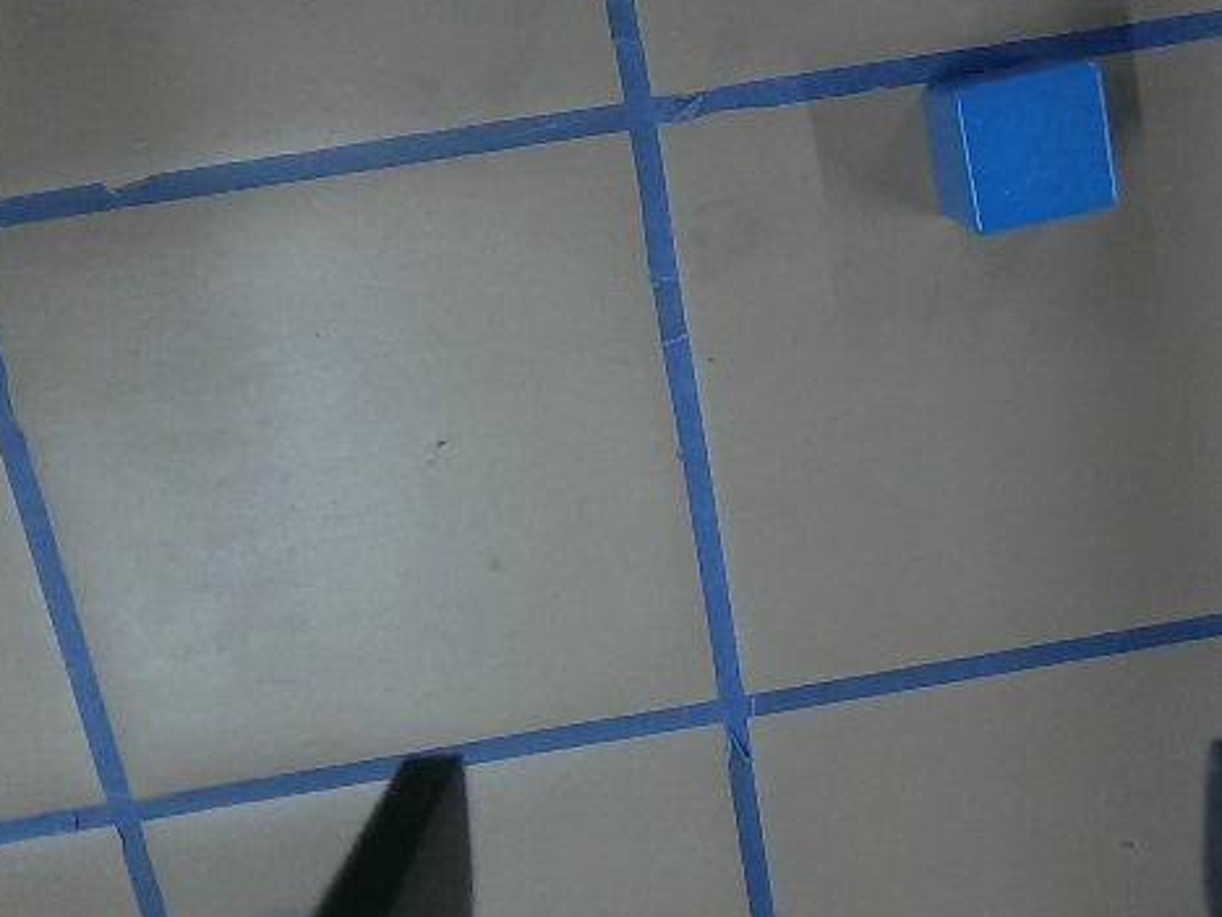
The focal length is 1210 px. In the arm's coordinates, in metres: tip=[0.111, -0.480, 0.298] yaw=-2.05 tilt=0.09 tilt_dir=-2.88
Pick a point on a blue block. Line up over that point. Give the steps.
Blue block: at (1022, 139)
Spot straight below the gripper: (724, 365)
Offset right in the image ~ 0.096 m
Offset up in the image ~ 0.082 m
Image right, in the arm's axes = (cos(yaw), sin(yaw)) = (cos(-2.05), sin(-2.05)) = (-0.461, -0.887)
Image up, in the arm's axes = (-sin(yaw), cos(yaw)) = (0.887, -0.461)
Move = offset right * image right + offset up * image up = 0.096 * (-0.461, -0.887) + 0.082 * (0.887, -0.461) = (0.028, -0.123) m
Goal = tip + move = (0.111, -0.480) + (0.028, -0.123) = (0.139, -0.603) m
Length of the move = sqrt(0.028**2 + (-0.123)**2) = 0.126 m
Lined up to begin with (within 0.02 m)? 0.126 >= 0.02, so no
